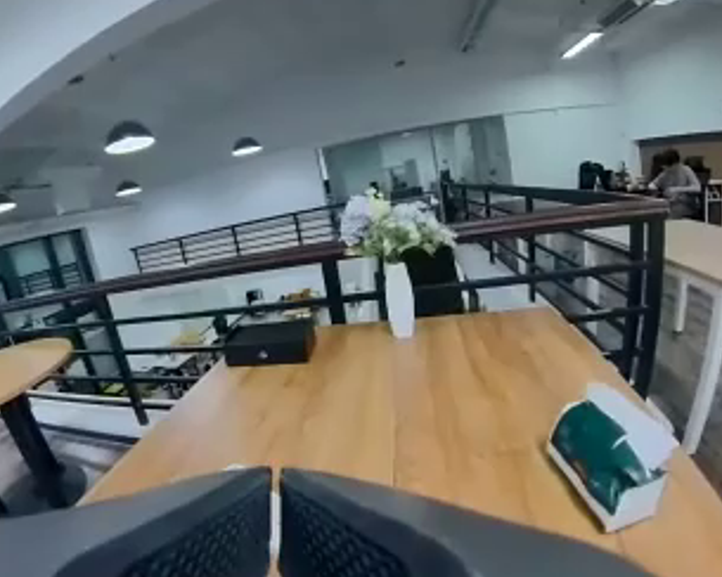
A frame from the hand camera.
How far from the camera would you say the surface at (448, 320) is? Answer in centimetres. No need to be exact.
111cm
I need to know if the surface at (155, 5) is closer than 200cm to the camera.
yes
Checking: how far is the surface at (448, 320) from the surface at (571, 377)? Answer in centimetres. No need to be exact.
44cm
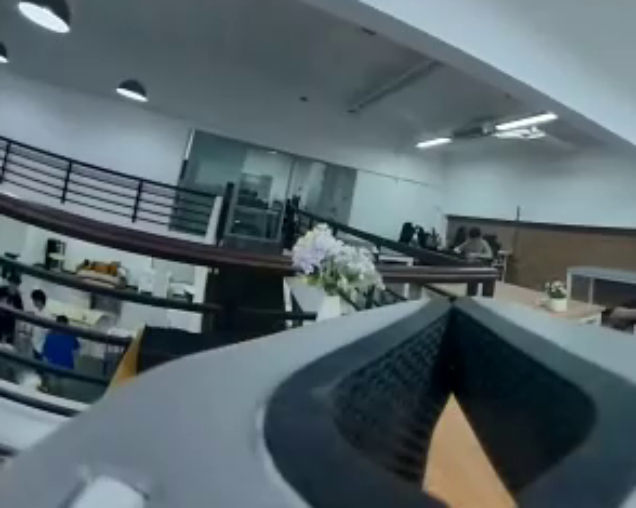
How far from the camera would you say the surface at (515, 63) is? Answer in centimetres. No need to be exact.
145cm
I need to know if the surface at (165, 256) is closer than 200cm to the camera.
yes
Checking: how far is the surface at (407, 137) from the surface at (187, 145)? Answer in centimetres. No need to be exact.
437cm
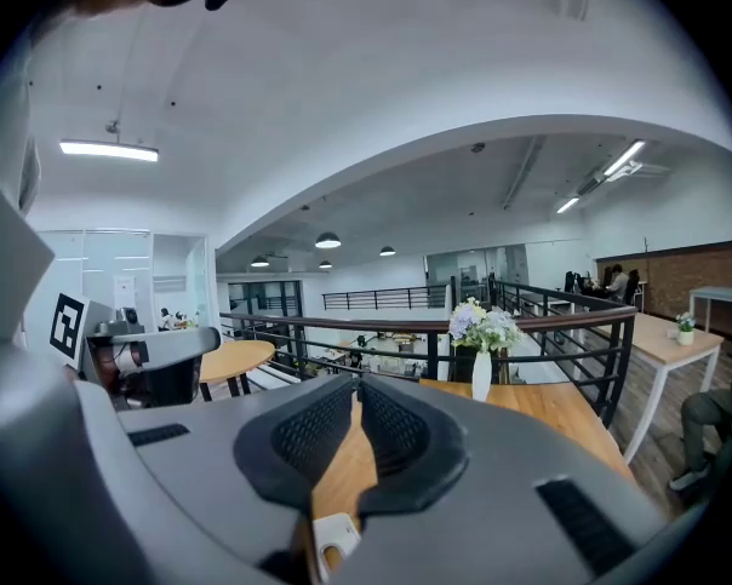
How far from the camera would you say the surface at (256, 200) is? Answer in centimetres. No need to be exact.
191cm
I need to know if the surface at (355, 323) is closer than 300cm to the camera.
yes
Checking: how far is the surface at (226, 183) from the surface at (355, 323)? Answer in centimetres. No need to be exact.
345cm
